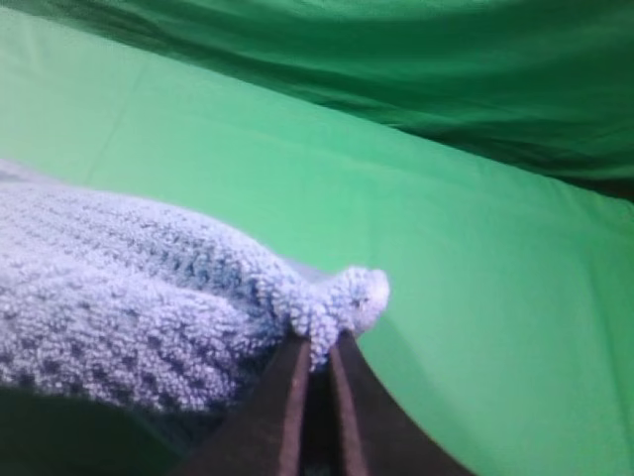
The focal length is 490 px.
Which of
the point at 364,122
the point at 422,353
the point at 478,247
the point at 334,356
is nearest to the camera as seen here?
the point at 334,356

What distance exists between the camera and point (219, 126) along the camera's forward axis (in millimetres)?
476

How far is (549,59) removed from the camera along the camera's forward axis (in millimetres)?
415

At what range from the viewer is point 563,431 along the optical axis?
404mm

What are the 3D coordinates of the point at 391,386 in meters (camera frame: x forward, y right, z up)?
(0.400, 0.062, -0.130)

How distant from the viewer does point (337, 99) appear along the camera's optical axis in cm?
51.6

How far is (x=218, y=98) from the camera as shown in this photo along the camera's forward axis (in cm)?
48.9

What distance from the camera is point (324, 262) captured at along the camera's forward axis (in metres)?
0.43

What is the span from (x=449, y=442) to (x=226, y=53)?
16.46 inches

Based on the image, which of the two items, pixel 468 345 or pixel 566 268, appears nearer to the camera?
pixel 468 345

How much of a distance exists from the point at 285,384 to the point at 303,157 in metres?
0.40

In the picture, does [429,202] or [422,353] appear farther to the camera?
[429,202]

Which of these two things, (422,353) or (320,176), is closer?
(422,353)

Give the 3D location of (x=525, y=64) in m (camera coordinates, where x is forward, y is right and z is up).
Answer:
(0.426, 0.181, 0.139)

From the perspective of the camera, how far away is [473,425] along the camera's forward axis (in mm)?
397

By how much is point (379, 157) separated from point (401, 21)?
0.13 meters

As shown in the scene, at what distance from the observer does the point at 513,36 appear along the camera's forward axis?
40.3cm

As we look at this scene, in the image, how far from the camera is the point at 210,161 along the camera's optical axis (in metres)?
0.46

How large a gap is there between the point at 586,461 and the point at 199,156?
1.378 ft

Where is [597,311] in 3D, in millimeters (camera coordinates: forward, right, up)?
(452, 258, -78)

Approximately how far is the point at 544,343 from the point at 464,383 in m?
0.09

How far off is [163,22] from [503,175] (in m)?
0.38

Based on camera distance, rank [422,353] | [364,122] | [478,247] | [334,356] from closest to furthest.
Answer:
[334,356], [422,353], [478,247], [364,122]
